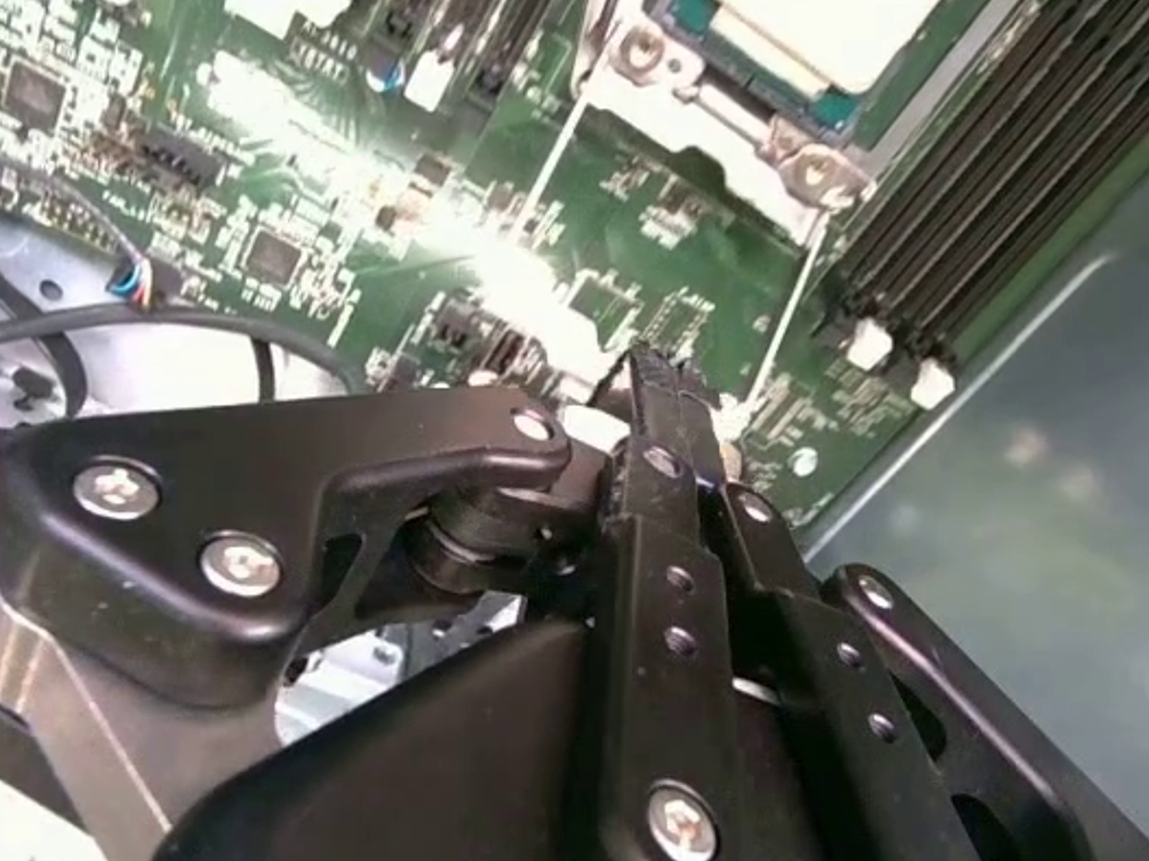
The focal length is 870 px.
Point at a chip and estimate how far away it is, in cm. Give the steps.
Position in the image: (33, 96)
Opposite edges: (20, 123), (45, 74)
Size in pixels = √((45 − 20)² + (123 − 74)²) = 55 px
Actual size ≈ 1.3 cm
Distance from the camera = focal length × actual size / size in pixels = 870 × 1.3 / 55 = 20.6 cm
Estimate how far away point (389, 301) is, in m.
0.215
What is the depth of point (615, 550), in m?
0.095
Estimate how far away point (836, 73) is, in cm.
17.8
